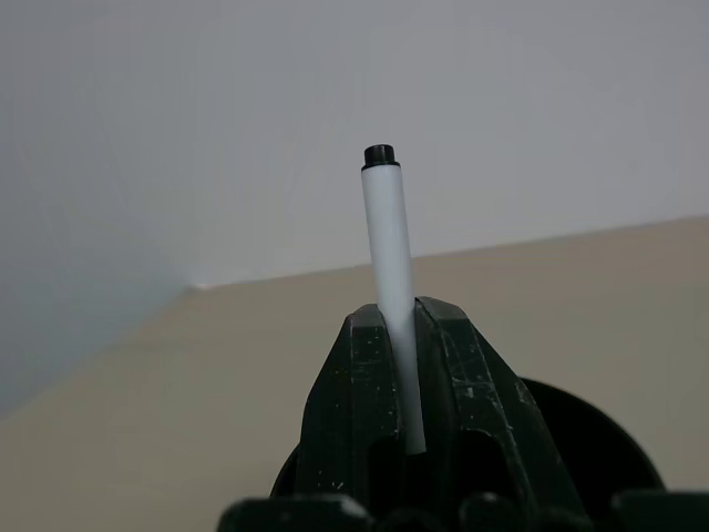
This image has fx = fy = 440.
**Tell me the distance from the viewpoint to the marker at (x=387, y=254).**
9.2 cm

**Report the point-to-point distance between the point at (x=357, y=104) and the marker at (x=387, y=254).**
49.1 cm

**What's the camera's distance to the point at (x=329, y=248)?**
62.6 cm

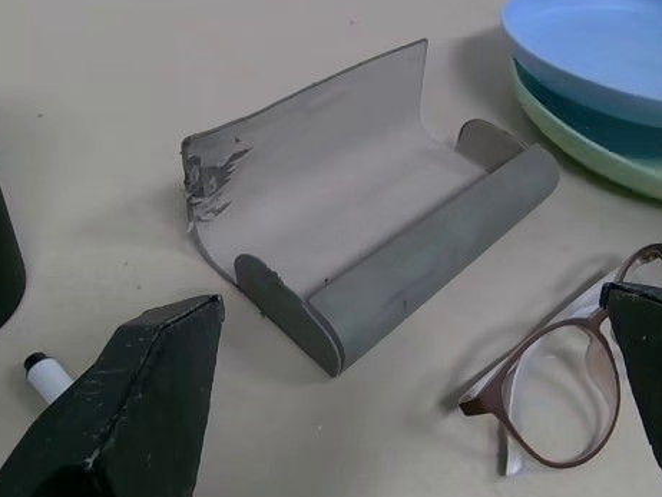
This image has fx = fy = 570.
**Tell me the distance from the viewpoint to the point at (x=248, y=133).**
21.0 cm

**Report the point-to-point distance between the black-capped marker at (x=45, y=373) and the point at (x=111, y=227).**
7.2 cm

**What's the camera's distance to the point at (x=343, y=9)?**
39.0 cm

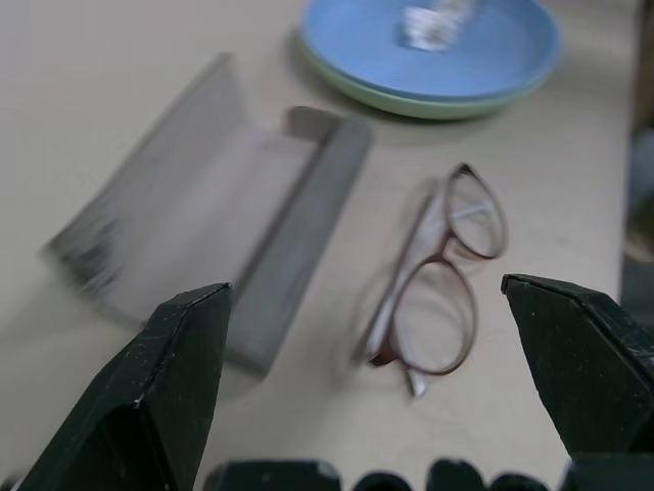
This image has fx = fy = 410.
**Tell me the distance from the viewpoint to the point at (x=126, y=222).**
17.4 cm

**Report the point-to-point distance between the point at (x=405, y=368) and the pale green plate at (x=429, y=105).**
16.1 cm

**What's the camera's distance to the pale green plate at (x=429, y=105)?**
24.8 cm

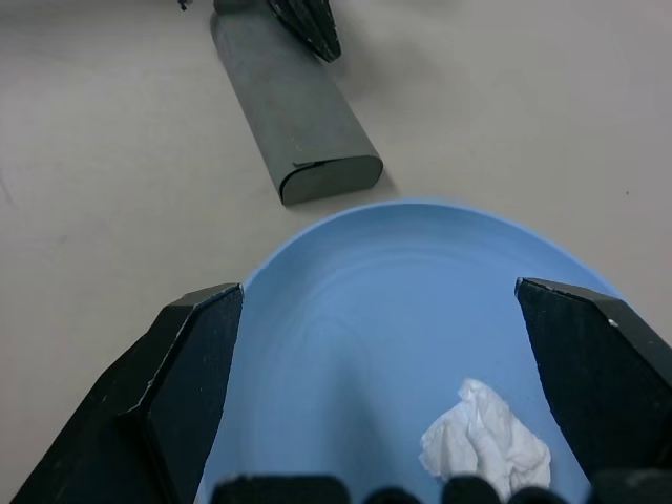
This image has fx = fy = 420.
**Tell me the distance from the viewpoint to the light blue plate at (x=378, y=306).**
15.9 cm

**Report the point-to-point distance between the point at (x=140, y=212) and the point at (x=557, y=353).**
15.7 cm

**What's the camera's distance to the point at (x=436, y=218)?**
17.6 cm

